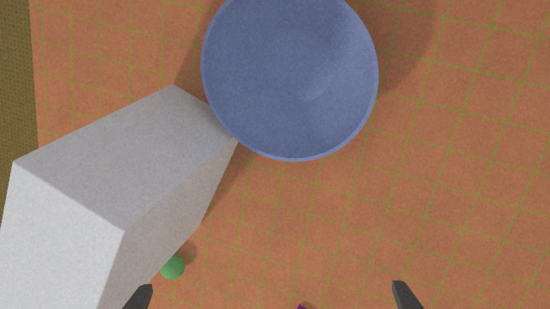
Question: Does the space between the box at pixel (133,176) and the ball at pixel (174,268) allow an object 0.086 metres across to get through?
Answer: Nope.

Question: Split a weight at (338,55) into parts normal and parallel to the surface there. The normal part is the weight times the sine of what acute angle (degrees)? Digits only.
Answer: 55

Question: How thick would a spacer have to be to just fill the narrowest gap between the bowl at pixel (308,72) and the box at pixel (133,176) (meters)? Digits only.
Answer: 0.006

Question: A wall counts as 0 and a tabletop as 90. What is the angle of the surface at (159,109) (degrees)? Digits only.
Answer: 0

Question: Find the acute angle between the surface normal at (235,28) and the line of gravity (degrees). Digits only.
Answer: 43

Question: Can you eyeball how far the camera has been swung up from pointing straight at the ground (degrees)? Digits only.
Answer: 29

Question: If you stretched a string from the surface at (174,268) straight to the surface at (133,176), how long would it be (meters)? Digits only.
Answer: 0.254

